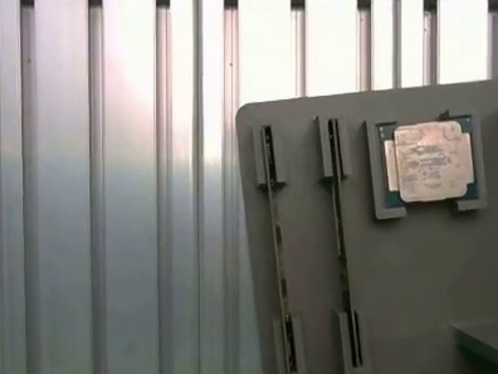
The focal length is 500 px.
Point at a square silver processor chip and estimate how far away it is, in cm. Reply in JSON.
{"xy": [433, 151], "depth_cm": 27.7}
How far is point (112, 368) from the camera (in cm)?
29.5
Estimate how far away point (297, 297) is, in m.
0.290
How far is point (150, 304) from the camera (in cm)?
29.4
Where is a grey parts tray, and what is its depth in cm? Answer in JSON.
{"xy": [366, 283], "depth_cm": 29.1}
